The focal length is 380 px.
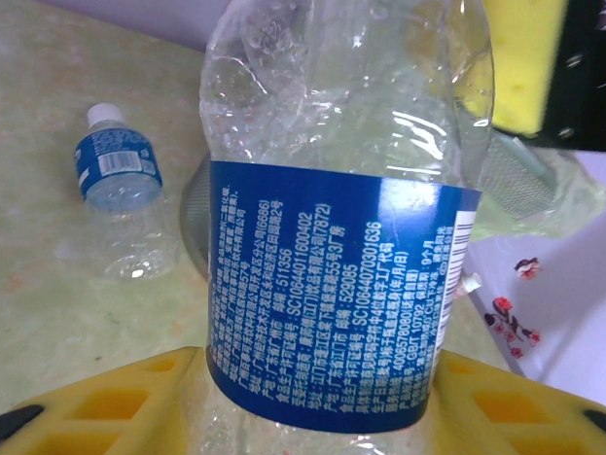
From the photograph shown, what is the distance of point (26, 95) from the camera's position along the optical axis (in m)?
0.349

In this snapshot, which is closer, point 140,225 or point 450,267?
point 450,267

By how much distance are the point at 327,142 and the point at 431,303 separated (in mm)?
32

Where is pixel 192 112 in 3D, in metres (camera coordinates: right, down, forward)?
(-0.140, -0.146, 0.481)

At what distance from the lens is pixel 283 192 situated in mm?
59

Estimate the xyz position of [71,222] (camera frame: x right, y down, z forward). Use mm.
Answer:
(-193, -5, 316)

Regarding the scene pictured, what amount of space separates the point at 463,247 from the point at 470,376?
26 millimetres

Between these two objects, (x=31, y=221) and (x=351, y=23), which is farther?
(x=31, y=221)

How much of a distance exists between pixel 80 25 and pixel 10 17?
6.9cm

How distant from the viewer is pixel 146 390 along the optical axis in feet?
0.229

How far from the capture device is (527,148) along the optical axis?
0.187 metres

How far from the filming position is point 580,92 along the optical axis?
0.137m

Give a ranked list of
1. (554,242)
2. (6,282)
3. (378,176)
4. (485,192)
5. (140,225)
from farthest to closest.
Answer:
1. (554,242)
2. (140,225)
3. (6,282)
4. (485,192)
5. (378,176)

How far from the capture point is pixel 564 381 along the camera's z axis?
0.673 m

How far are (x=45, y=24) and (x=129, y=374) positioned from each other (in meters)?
0.475

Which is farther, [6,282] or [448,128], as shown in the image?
[6,282]

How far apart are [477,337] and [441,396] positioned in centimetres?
65.6

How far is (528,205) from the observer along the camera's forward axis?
0.196 meters

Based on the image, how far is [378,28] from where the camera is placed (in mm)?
64

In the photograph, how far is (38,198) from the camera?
12.17 inches

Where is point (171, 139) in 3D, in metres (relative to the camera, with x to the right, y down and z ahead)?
(-0.150, -0.101, 0.436)

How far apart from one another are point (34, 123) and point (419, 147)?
0.388 metres

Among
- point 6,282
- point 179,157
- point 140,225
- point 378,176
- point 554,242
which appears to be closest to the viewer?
point 378,176
